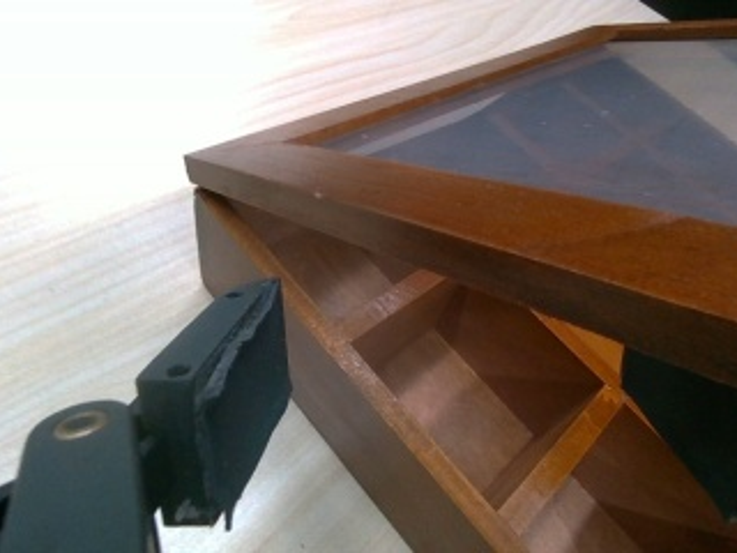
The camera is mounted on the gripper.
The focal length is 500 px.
Camera-to-point (454, 256) range?
8.2cm
Camera-to-point (21, 58) range?
25.0cm
Camera-to-point (139, 432) range?
6.6cm
Camera-to-point (726, 270) range?
6.1cm
Camera-to-point (100, 362) range?
17.6cm
